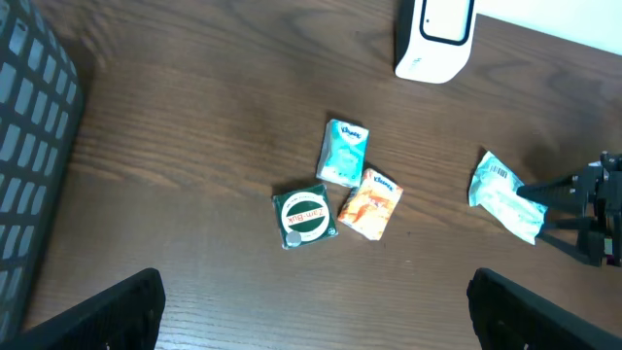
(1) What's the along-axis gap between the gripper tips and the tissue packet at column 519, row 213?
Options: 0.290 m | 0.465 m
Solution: 0.290 m
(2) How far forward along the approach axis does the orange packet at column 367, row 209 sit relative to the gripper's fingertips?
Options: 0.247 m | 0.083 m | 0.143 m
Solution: 0.247 m
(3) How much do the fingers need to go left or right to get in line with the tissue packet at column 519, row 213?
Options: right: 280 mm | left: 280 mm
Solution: right: 280 mm
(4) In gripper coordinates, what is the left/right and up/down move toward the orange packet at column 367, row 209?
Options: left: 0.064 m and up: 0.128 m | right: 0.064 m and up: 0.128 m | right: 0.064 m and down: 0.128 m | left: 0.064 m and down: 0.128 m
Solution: right: 0.064 m and down: 0.128 m
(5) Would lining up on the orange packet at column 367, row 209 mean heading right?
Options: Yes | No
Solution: Yes
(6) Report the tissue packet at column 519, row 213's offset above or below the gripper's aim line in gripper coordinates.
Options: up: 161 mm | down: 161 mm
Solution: down: 161 mm
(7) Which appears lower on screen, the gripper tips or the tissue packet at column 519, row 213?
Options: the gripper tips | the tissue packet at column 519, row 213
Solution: the gripper tips
